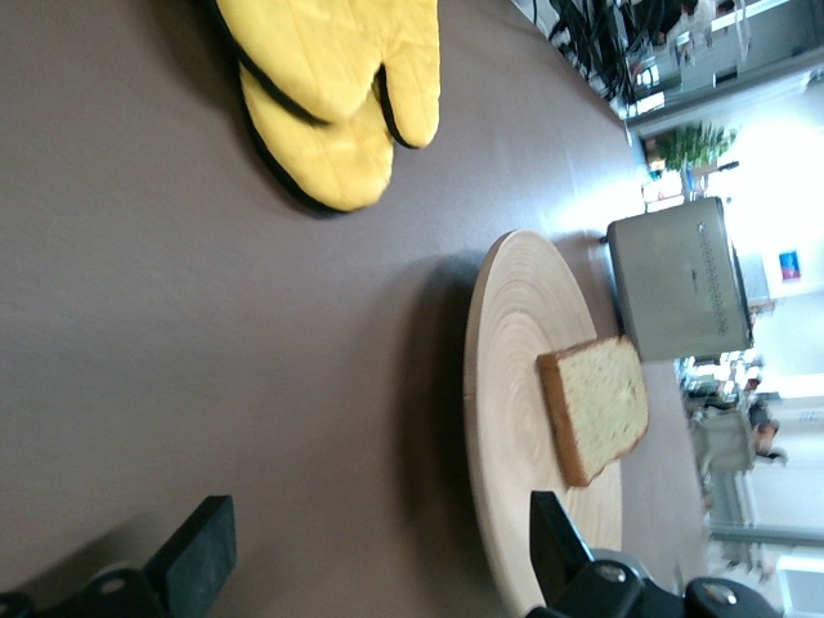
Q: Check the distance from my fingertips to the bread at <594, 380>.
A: 34.6 cm
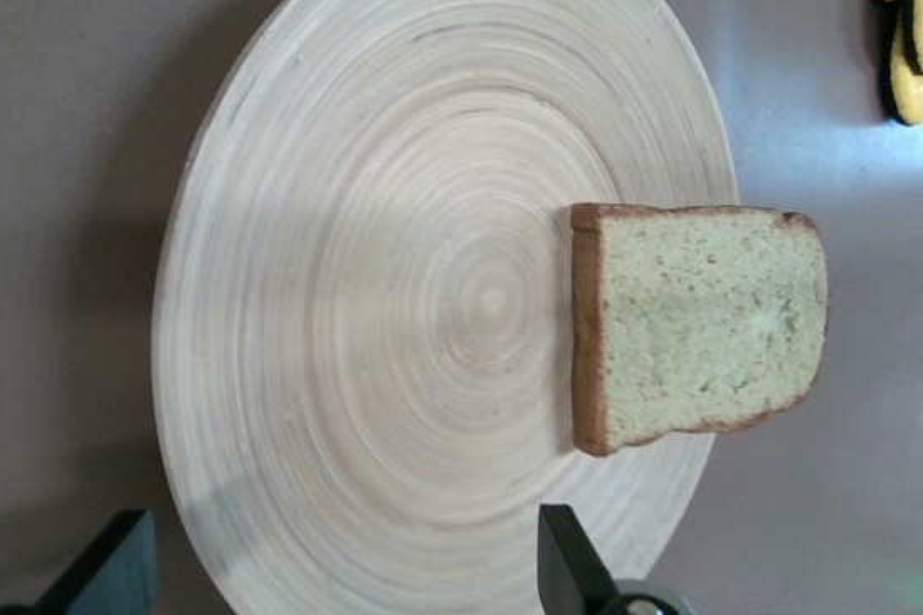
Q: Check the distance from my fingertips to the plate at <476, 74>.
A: 17.3 cm
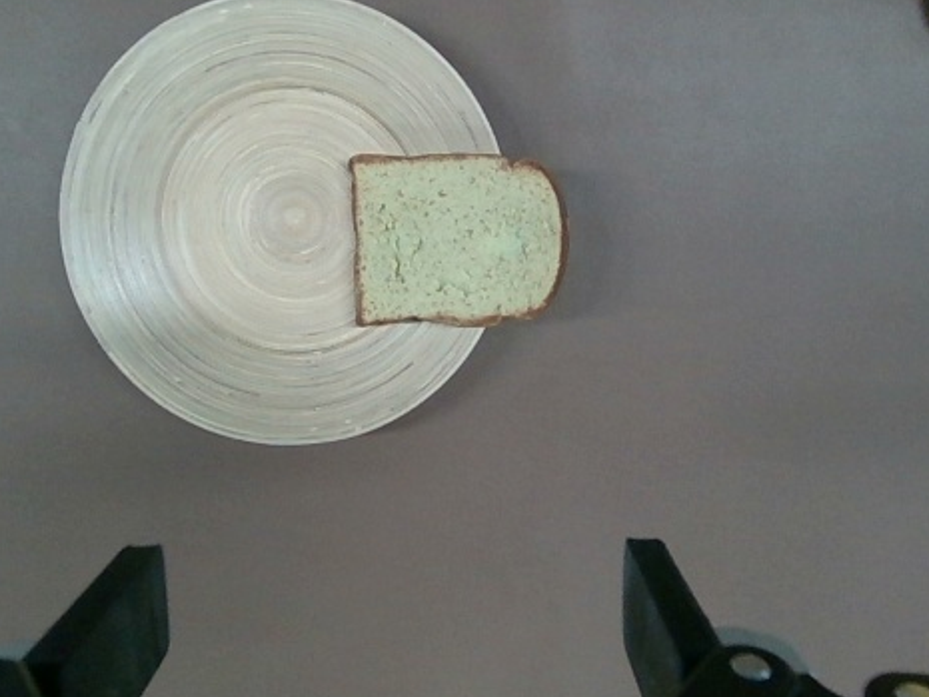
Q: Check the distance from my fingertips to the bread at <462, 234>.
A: 34.6 cm
